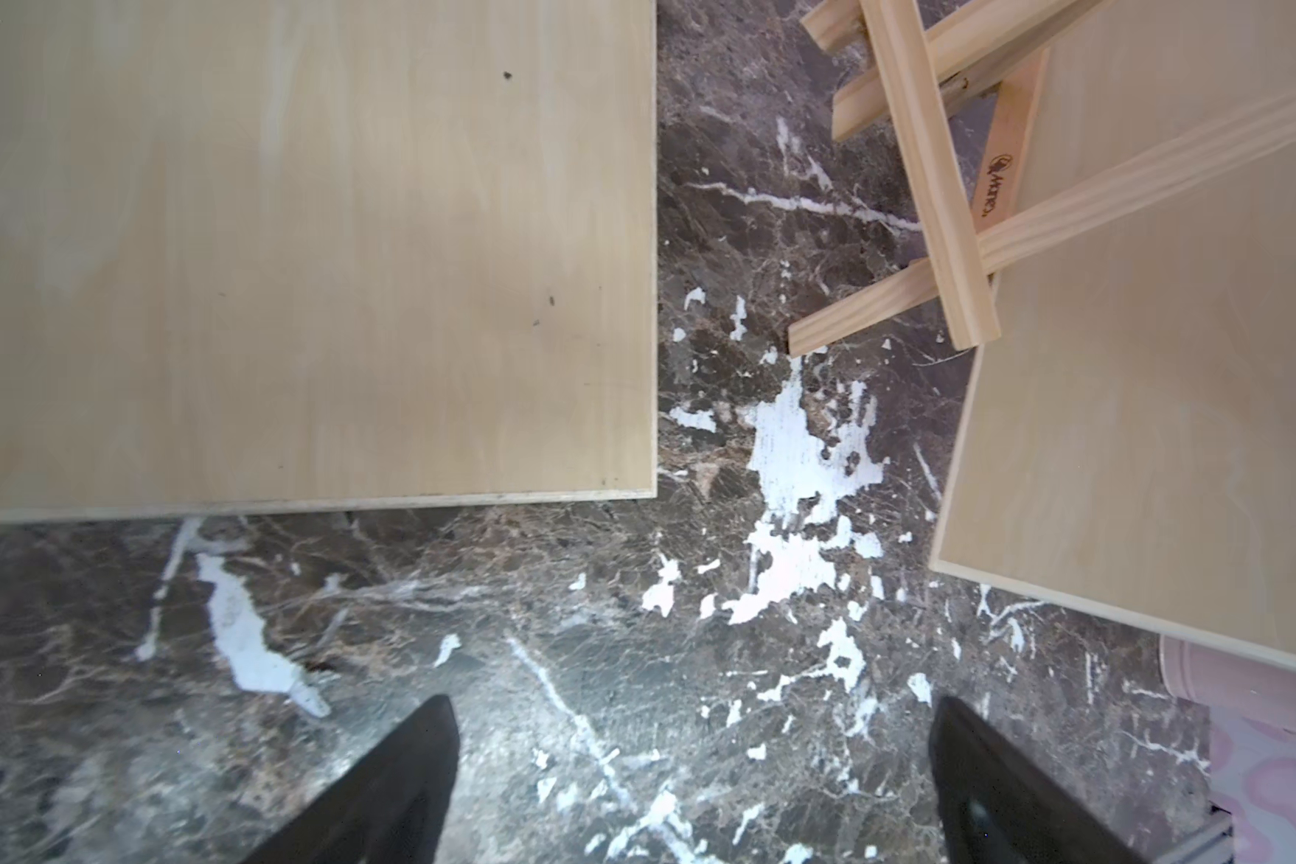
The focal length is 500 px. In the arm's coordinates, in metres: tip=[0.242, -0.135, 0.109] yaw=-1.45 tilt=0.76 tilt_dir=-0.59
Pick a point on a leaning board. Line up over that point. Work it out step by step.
Leaning board: at (1195, 428)
Where the gripper would land: (545, 609)
Error right in the image ~ 0.211 m
Error up in the image ~ 0.062 m
Image right, in the arm's axes = (cos(yaw), sin(yaw)) = (cos(-1.45), sin(-1.45)) = (0.121, -0.993)
Image up, in the arm's axes = (-sin(yaw), cos(yaw)) = (0.993, 0.121)
Move = error right * image right + error up * image up = 0.211 * (0.121, -0.993) + 0.062 * (0.993, 0.121) = (0.087, -0.202) m
Target = tip + move = (0.242, -0.135) + (0.087, -0.202) = (0.329, -0.337) m
Distance to move = sqrt(0.087**2 + (-0.202)**2) = 0.220 m
Already lined up (within 0.02 m)? 0.220 >= 0.02, so no
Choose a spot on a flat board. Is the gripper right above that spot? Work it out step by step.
Flat board: at (321, 253)
Where the gripper would land: (545, 609)
Error right in the image ~ -0.070 m
Error up in the image ~ 0.106 m
Image right, in the arm's axes = (cos(yaw), sin(yaw)) = (cos(-1.45), sin(-1.45)) = (0.121, -0.993)
Image up, in the arm's axes = (-sin(yaw), cos(yaw)) = (0.993, 0.121)
Move = error right * image right + error up * image up = -0.070 * (0.121, -0.993) + 0.106 * (0.993, 0.121) = (0.097, 0.082) m
Target = tip + move = (0.242, -0.135) + (0.097, 0.082) = (0.339, -0.053) m
Distance to move = sqrt(0.097**2 + 0.082**2) = 0.127 m
Lined up (within 0.02 m)? 0.127 >= 0.02, so no
